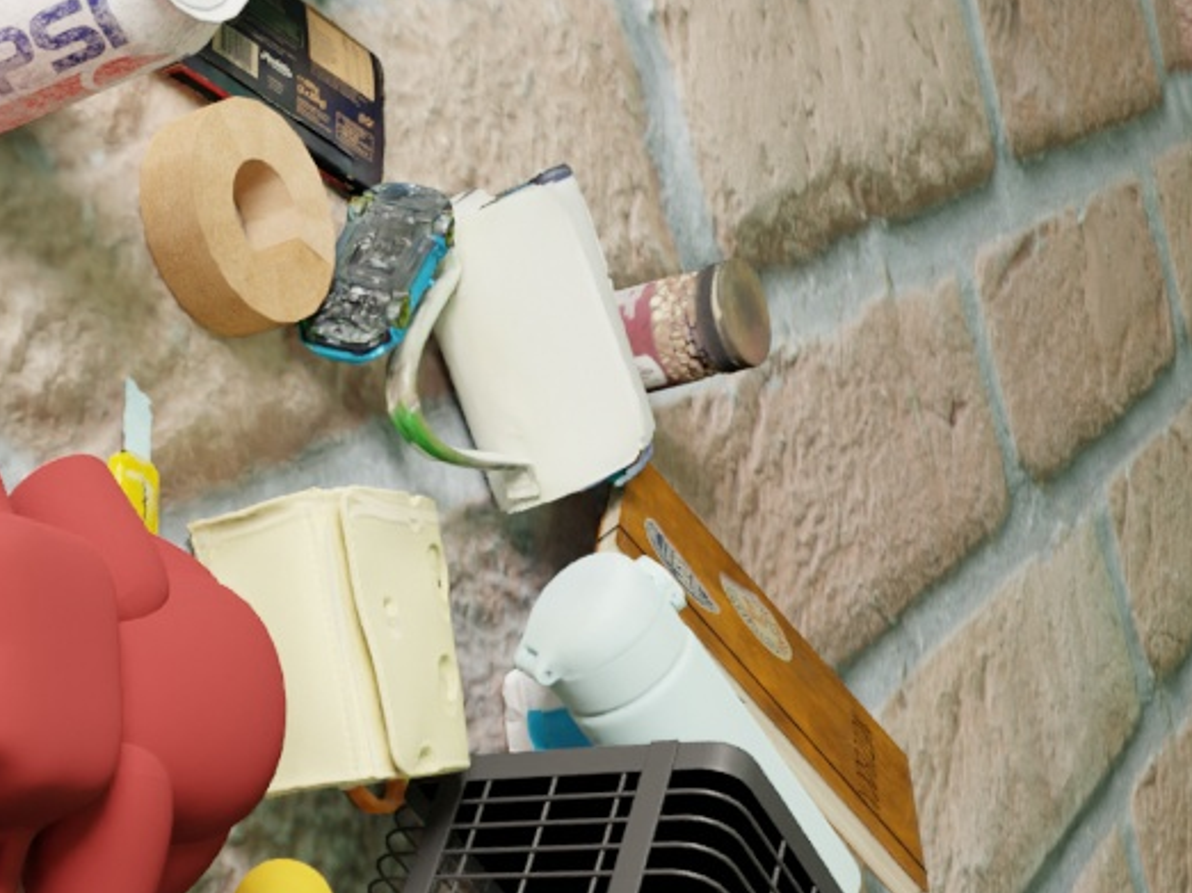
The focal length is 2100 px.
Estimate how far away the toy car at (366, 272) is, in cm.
92.1
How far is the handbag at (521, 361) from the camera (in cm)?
98.2
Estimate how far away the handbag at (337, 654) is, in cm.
83.3
